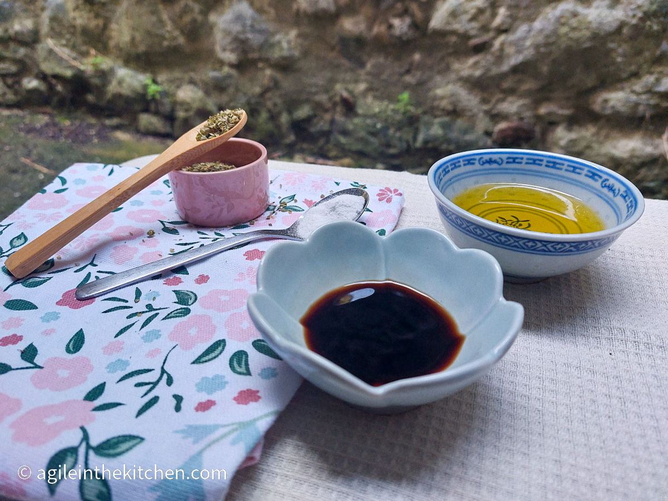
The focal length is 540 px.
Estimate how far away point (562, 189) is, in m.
0.26
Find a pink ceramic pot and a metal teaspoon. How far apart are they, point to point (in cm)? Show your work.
Pink ceramic pot: pixel (224, 186), depth ≈ 26.7 cm
Metal teaspoon: pixel (223, 246), depth ≈ 25.4 cm
Difference in the image plane ≈ 3.0 cm
Depth difference = 26.7 - 25.4 = 1.3 cm
Distance = √(difference in the image plane² + depth difference²) = √(3.0² + 1.3²) = 3.3 cm
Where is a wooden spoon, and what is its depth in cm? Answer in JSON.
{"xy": [114, 200], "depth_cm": 25.9}
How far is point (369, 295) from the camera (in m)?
0.21
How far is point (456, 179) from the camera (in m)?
0.26
